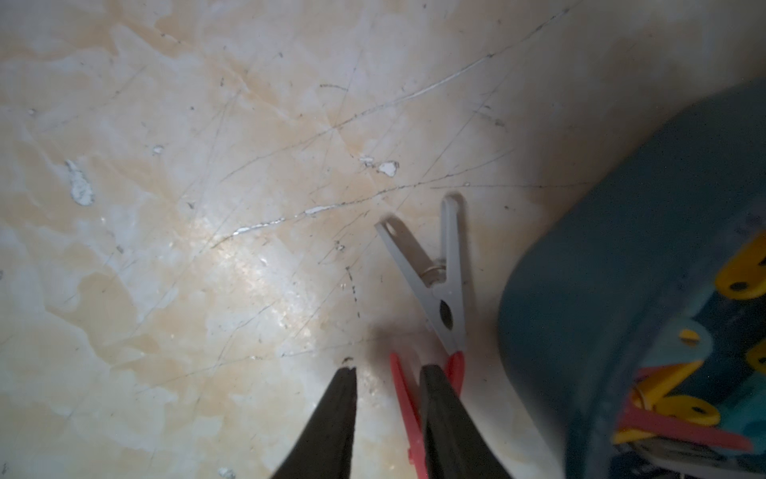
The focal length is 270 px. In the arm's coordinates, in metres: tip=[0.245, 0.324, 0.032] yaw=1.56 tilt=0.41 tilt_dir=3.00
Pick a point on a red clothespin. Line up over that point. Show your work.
Red clothespin: at (402, 398)
Spot straight below the gripper: (384, 360)
Error right in the image ≈ 0.007 m
Error up in the image ≈ -0.010 m
Image right, in the arm's axes = (cos(yaw), sin(yaw)) = (cos(1.56), sin(1.56)) = (0.011, 1.000)
Image up, in the arm's axes = (-sin(yaw), cos(yaw)) = (-1.000, 0.011)
Move = error right * image right + error up * image up = 0.007 * (0.011, 1.000) + (-0.010) * (-1.000, 0.011) = (0.010, 0.007) m
New position = tip + move = (0.245, 0.324) + (0.010, 0.007) = (0.255, 0.331) m
Distance to move = sqrt(0.010^2 + 0.007^2) = 0.012 m
Lined up before moving (within 0.02 m)? 0.012 < 0.02, so yes
